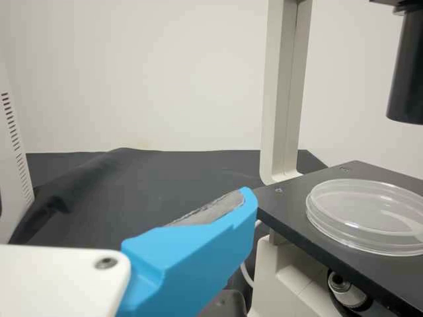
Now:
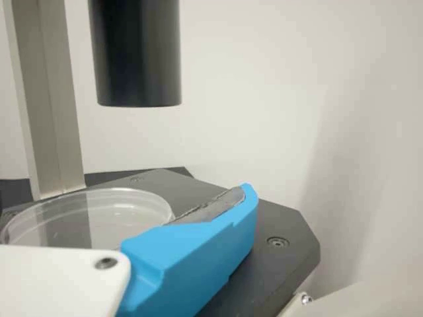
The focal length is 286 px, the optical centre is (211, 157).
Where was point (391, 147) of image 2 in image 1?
out of view
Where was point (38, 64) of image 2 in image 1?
[286, 110]
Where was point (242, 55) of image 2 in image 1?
hidden
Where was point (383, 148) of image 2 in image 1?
out of view
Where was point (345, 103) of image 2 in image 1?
out of view
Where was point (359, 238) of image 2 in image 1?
out of view
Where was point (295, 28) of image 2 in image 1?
out of view
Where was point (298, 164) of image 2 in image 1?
out of view
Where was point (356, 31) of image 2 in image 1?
out of view
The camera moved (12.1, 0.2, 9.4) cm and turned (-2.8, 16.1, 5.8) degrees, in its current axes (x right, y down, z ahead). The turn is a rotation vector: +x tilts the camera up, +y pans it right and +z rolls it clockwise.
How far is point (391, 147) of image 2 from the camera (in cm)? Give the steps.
Same point in image 1: out of view, so can't triangulate
Depth ≈ 55.7 cm
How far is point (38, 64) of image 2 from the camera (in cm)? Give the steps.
Same point in image 1: (286, 110)
Lens distortion: small
Without the rotation = (286, 110) rotated by (2.8, -16.1, -5.8) degrees = (199, 94)
Shift in x = 199 - 38 = 161 px
Pixels from centre = 199 - 211 = -12 px
Depth = (focal length · move right - pixels from centre · move ahead) / shift = (286 · 12.1 - (-12) · 9.4) / 161 = (3460.6 - (-112.8)) / 161 = 3573.4 / 161 = 22.2 cm
